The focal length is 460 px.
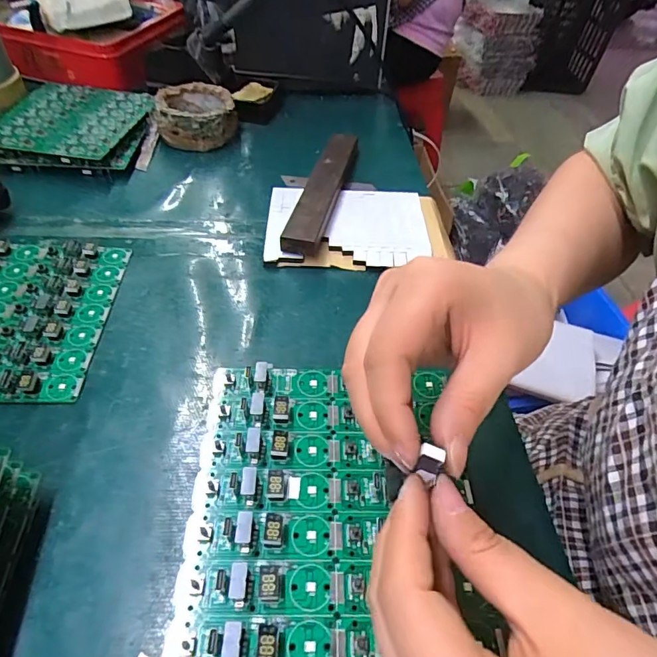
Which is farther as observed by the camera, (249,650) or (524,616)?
(249,650)

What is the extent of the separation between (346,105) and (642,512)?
0.574 m

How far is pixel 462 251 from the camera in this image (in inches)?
45.45

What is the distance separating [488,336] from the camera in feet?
0.603

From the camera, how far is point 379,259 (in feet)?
1.279

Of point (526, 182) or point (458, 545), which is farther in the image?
point (526, 182)

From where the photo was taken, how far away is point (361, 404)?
0.182 m

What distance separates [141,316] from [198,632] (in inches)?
8.63

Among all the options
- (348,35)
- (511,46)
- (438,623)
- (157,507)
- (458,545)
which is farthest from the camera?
(511,46)

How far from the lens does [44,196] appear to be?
430 mm

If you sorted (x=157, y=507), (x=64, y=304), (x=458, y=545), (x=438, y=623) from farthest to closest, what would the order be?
(x=64, y=304), (x=157, y=507), (x=458, y=545), (x=438, y=623)

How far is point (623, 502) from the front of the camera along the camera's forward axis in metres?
0.185

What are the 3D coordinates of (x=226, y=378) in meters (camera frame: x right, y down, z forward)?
(-0.060, 0.029, 0.272)

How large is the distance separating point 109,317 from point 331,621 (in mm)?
252

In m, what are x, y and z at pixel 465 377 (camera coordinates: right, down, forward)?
(0.053, 0.019, 0.179)

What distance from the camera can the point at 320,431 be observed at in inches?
10.00

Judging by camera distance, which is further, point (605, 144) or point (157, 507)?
point (605, 144)

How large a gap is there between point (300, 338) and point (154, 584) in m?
0.174

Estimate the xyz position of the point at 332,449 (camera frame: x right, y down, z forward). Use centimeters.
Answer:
(0.2, 6.4, 24.7)

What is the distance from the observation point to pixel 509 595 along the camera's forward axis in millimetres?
139

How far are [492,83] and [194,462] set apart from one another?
2.740 metres

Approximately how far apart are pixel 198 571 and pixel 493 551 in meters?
0.129

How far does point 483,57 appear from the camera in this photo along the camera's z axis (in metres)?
2.363
